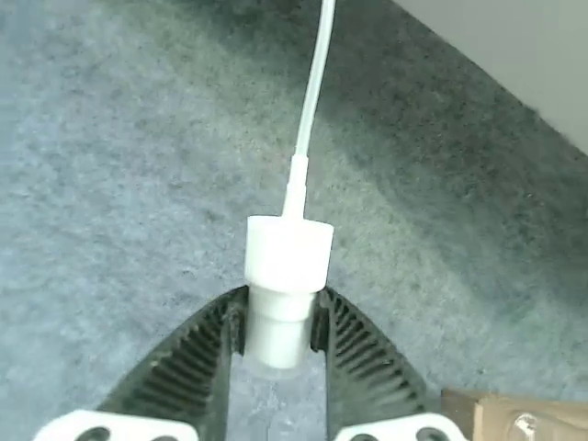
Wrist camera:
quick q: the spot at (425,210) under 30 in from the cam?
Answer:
yes
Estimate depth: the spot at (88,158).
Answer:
roughly 10.5 in
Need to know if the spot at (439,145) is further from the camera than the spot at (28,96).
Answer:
yes
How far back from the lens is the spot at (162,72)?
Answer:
roughly 11.3 in
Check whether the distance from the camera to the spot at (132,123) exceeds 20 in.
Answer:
no
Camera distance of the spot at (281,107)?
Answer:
roughly 11.7 in
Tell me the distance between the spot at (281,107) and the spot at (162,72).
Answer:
roughly 3.3 in
